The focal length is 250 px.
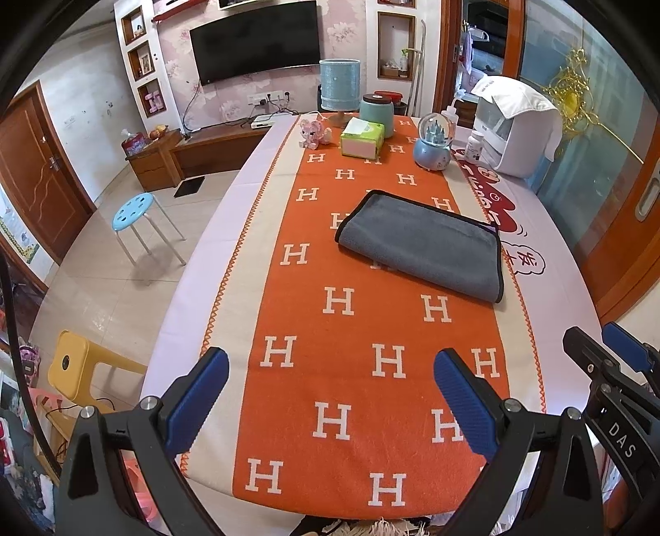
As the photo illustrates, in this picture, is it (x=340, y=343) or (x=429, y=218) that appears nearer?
(x=340, y=343)

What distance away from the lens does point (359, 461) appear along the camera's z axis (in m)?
0.247

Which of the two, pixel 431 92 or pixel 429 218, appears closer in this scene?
pixel 429 218

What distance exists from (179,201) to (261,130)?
0.933 meters

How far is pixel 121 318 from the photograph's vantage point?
124.8 cm

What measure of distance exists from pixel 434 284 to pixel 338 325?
171 mm

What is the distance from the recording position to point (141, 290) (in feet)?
4.471

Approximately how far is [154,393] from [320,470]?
0.882 ft

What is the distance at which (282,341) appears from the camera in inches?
13.65

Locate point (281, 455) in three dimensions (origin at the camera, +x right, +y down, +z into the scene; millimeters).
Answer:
(-58, 217, 254)

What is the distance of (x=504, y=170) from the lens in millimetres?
588

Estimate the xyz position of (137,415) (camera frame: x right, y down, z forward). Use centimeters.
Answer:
(-6.2, 4.4, 5.6)

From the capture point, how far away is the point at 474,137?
1.876 feet

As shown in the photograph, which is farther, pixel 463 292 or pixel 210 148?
pixel 210 148

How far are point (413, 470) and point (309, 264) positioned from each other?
1.152 feet

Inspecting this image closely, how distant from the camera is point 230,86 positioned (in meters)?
1.699

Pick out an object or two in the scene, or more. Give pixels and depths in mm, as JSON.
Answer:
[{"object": "orange runner", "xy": [362, 330], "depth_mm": 352}]

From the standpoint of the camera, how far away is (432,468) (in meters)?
0.231
